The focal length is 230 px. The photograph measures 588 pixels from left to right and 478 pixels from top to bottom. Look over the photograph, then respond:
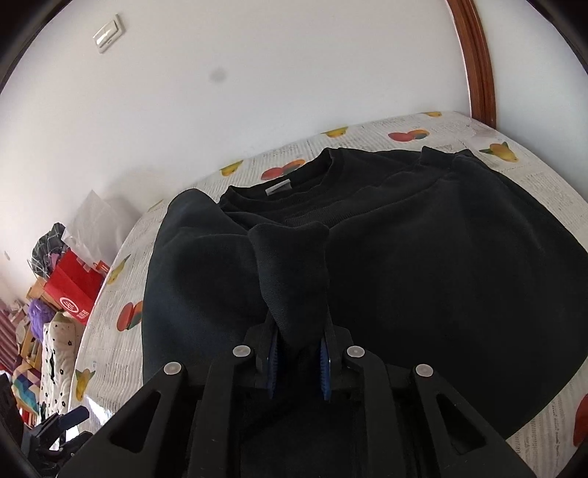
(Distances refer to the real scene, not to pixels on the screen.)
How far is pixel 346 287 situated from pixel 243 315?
73 mm

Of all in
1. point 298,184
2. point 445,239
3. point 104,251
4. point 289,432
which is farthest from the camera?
point 104,251

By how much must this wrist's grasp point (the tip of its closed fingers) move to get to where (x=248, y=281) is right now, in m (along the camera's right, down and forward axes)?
(-0.030, -0.018, 0.003)

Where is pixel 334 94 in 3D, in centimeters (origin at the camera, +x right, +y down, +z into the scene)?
(7.8, -32.8, 39.2)

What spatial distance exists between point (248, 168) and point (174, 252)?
333mm

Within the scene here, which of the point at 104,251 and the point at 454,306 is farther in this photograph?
the point at 104,251

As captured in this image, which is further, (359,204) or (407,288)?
(359,204)

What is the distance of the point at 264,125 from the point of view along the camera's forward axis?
434 millimetres

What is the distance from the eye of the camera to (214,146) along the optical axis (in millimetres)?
454

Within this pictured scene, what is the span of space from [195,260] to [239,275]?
0.034 meters

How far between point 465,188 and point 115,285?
1.780ft

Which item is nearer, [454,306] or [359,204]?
[454,306]

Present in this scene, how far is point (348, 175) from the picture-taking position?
0.849 ft

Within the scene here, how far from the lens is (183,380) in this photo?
6.1cm

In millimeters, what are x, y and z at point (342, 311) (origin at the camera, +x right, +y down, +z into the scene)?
(30, 41, 147)

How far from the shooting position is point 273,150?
0.466 metres

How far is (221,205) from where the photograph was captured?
1.031ft

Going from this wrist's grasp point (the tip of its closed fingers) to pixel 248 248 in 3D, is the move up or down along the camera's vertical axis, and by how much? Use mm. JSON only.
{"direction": "up", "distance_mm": 38}

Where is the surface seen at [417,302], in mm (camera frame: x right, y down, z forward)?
(78, 33, 130)

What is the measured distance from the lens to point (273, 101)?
0.399 metres

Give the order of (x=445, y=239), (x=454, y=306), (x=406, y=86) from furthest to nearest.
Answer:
(x=406, y=86)
(x=445, y=239)
(x=454, y=306)

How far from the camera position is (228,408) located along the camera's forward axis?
50mm

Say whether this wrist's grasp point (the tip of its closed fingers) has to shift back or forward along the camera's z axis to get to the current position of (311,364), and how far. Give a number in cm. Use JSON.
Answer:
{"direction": "back", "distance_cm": 3.2}

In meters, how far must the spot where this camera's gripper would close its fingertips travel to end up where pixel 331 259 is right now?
0.056

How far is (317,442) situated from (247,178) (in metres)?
0.409

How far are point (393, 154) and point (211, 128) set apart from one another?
383 mm

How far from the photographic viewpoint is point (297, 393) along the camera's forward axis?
0.095 metres
